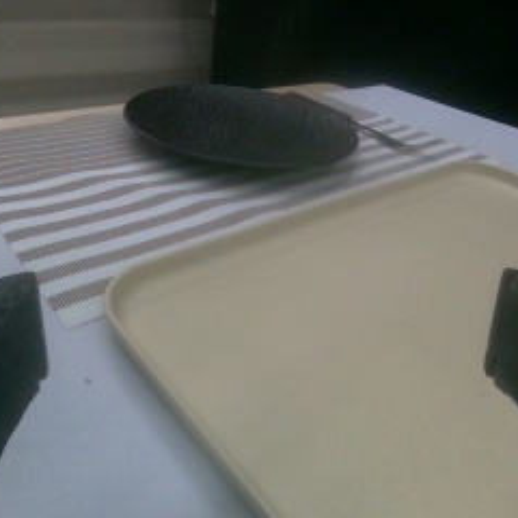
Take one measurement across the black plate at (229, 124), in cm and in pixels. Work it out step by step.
Actual size ≈ 20.5 cm
Edges: (124, 110), (357, 143)
Size in the image = sqrt((357 - 124)^2 + (143 - 110)^2) = 235 px
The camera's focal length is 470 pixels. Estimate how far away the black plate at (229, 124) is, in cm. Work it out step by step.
Distance from the camera = focal length * actual size / size in the image = 470 * 20.5 / 235 = 41.0 cm
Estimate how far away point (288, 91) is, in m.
0.672
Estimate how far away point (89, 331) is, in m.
0.216
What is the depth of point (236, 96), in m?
0.496
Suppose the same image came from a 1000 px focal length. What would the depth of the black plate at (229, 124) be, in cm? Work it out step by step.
Distance from the camera = focal length * actual size / size in the image = 1000 * 20.5 / 235 = 87.2 cm
